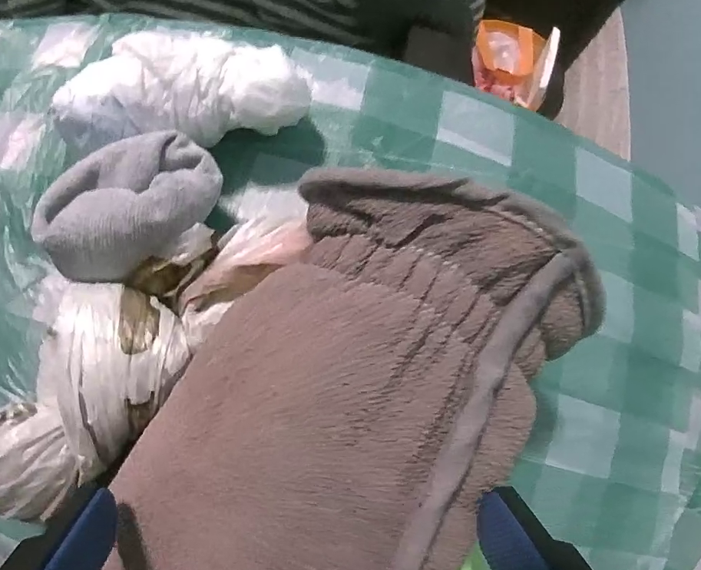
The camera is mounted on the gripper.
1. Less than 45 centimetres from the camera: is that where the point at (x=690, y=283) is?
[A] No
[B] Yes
B
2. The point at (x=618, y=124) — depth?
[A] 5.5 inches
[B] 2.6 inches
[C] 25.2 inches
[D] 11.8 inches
C
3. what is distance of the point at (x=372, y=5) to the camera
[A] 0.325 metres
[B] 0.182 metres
A
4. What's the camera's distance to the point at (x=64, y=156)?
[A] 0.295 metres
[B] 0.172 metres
B
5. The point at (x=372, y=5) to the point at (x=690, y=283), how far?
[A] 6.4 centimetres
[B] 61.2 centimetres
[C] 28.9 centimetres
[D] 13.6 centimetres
C
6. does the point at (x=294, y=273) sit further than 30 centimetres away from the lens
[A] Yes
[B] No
B
